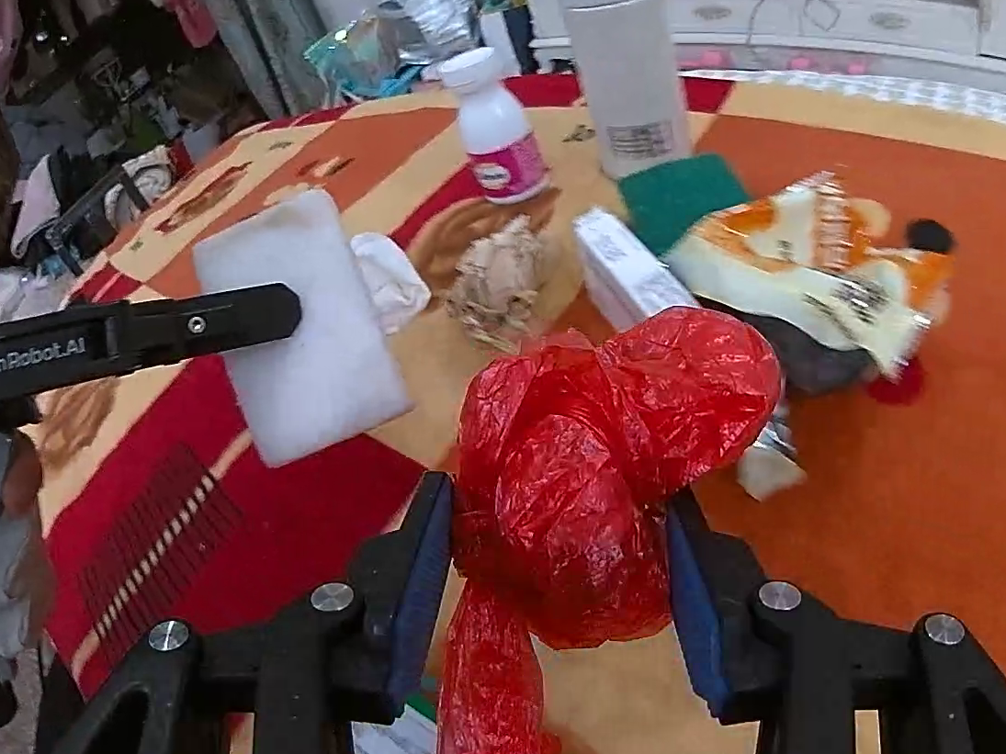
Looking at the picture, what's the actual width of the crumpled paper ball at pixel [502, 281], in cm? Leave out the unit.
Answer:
4.2
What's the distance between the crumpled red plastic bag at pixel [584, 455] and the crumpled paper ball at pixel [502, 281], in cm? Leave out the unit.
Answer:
18.6
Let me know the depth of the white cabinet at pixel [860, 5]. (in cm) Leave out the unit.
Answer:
119.1
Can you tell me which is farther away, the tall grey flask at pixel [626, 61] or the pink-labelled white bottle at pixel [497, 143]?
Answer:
pink-labelled white bottle
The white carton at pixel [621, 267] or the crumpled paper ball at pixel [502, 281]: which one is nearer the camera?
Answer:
white carton
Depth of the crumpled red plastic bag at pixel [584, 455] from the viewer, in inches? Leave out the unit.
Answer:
3.7
